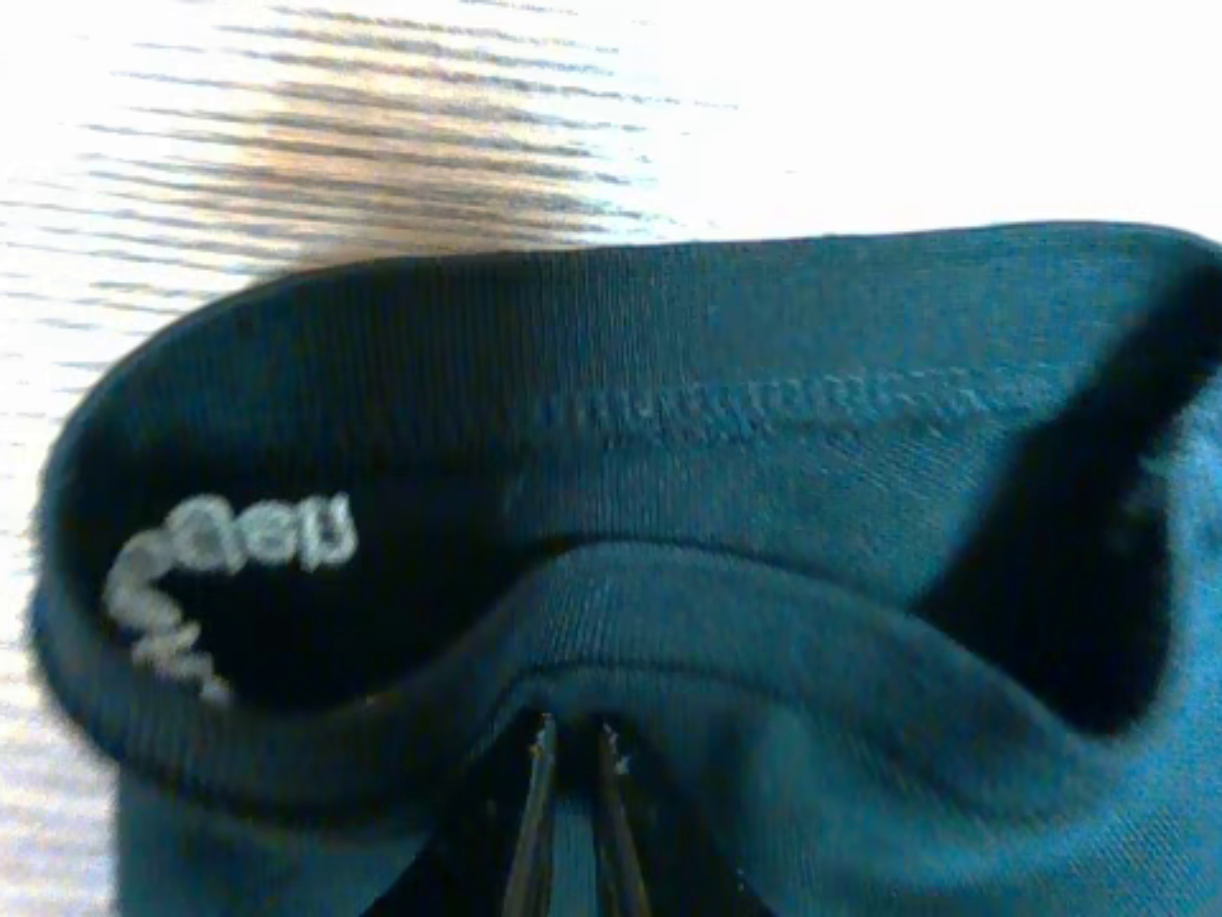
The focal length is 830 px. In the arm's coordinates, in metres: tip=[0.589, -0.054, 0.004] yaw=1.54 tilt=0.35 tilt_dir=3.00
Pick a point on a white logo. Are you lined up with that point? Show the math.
White logo: pixel (281, 533)
Where the gripper would land: (572, 742)
Gap right in the image ~ -0.033 m
Gap up in the image ~ 0.025 m
Image right, in the arm's axes = (cos(yaw), sin(yaw)) = (cos(1.54), sin(1.54)) = (0.031, 1.000)
Image up, in the arm's axes = (-sin(yaw), cos(yaw)) = (-1.000, 0.031)
Move = gap right * image right + gap up * image up = -0.033 * (0.031, 1.000) + 0.025 * (-1.000, 0.031) = (-0.026, -0.032) m
Target = tip + move = (0.589, -0.054) + (-0.026, -0.032) = (0.563, -0.086) m
Length of the move = sqrt((-0.026)**2 + (-0.032)**2) = 0.041 m
Lined up (within 0.02 m)? 0.041 >= 0.02, so no
